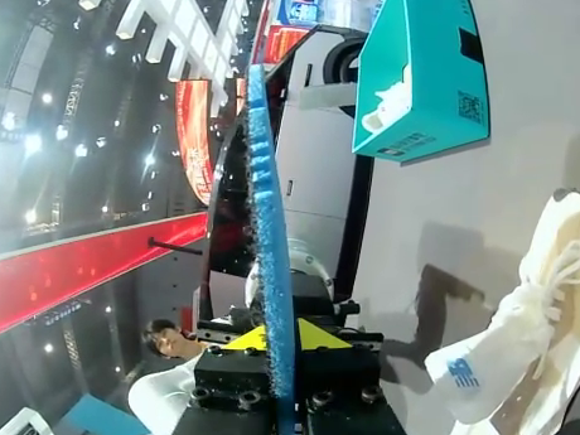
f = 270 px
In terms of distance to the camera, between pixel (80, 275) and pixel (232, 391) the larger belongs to pixel (80, 275).
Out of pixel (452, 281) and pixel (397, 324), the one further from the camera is pixel (397, 324).
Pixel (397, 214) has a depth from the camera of 26 inches.
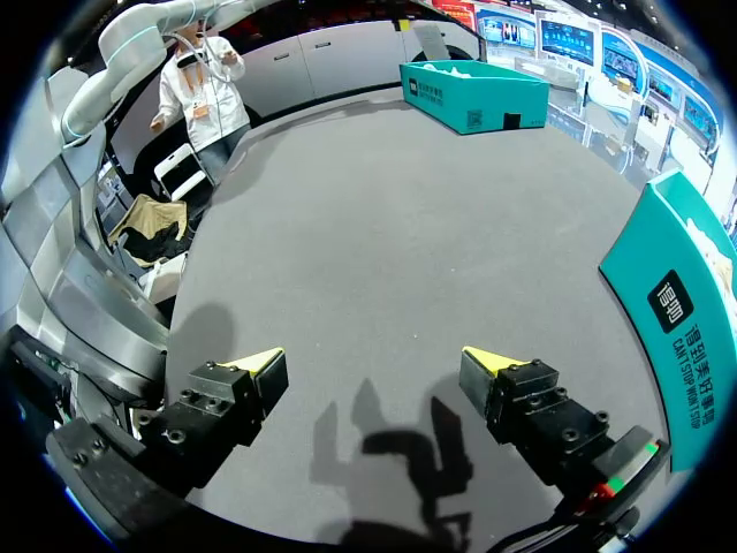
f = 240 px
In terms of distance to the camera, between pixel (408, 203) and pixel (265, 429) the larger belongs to pixel (408, 203).
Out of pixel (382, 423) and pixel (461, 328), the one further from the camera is pixel (461, 328).
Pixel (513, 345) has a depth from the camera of 8 inches.
